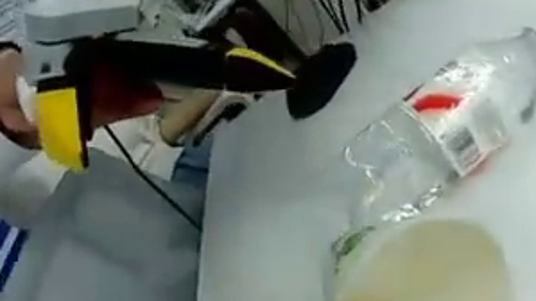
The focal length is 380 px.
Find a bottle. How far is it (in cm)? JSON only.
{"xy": [470, 110], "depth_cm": 19.5}
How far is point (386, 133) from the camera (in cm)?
22.4
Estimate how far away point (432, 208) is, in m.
0.227
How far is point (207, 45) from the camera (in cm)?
23.8
